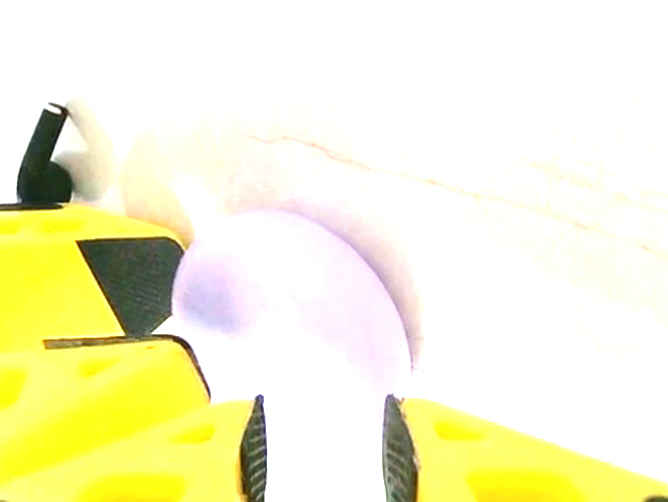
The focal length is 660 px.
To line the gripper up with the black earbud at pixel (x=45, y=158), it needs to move three inches to the left.
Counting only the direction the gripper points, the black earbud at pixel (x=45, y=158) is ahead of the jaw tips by three inches.
